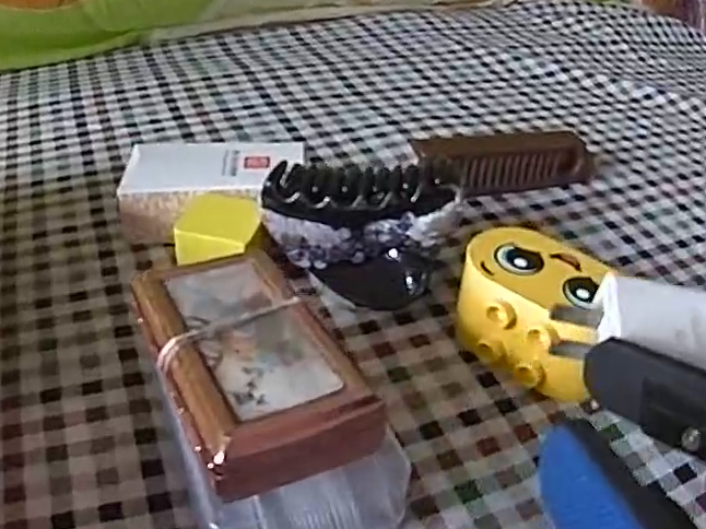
1. Which side edge of the image, left or right, would the brown comb reach first if pushed sideways along the shortest route out?
right
2. If sunlight bounced off a mirror at the yellow cube at x=216, y=226 and landed on the brown comb, which way in the frame would the reflected light travel, left or right?
right
3. Which way should the yellow cube at x=216, y=226 slide to reach the nearer side edge of the photo, right or left?
left
